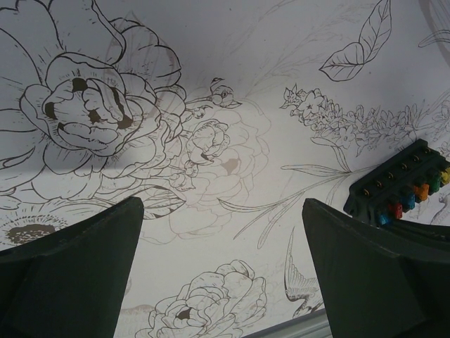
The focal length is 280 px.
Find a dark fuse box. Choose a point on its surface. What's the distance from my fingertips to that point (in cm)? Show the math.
Where the fingertips would meet: pixel (213, 203), depth ≈ 15.0 cm
Dark fuse box: pixel (416, 172), depth ≈ 26.1 cm
Forward = object depth - fingertip depth = 26.1 - 15.0 = 11.1 cm
Right of the fingertips ≈ 18.9 cm
Down from the fingertips ≈ -1.5 cm
Distance = sqrt(forward^2 + right^2 + down^2) = sqrt(11.1^2 + 18.9^2 + (-1.5)^2) = 22.0 cm
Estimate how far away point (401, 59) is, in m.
0.217
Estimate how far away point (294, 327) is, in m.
0.363
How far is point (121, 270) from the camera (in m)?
0.121
